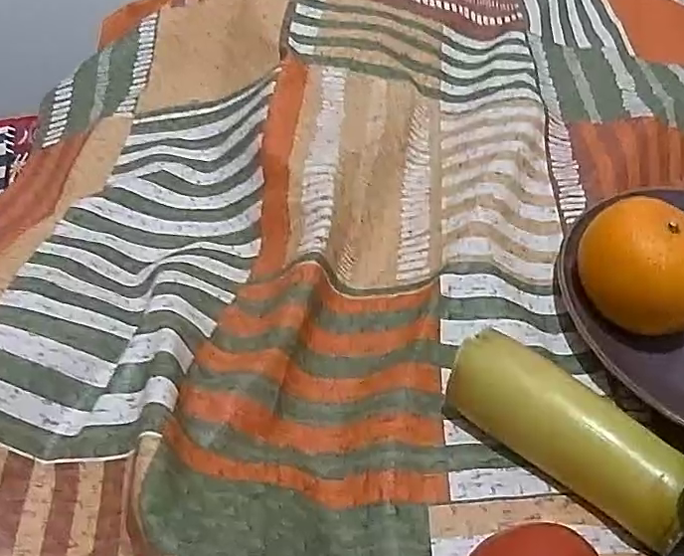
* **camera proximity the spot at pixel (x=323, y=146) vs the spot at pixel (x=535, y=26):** the spot at pixel (x=323, y=146)
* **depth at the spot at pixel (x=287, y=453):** 22.8 cm
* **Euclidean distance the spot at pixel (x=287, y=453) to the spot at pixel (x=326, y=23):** 33.5 cm
